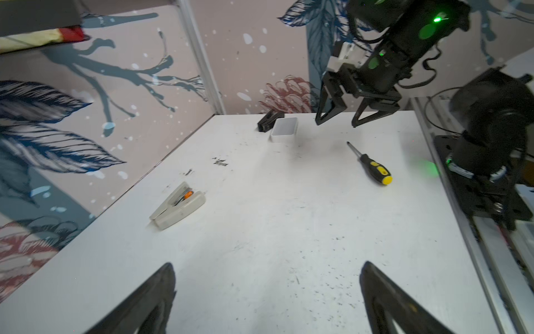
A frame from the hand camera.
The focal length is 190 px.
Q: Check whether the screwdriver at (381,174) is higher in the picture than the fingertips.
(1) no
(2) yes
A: 2
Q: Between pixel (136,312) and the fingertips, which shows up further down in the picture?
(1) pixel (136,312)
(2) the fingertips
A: 1
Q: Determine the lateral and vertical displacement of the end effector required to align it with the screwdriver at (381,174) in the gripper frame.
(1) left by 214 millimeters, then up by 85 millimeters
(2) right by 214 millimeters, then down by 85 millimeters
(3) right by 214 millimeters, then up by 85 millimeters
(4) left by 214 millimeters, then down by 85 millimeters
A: 2
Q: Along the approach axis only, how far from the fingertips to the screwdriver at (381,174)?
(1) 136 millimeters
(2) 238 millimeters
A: 2
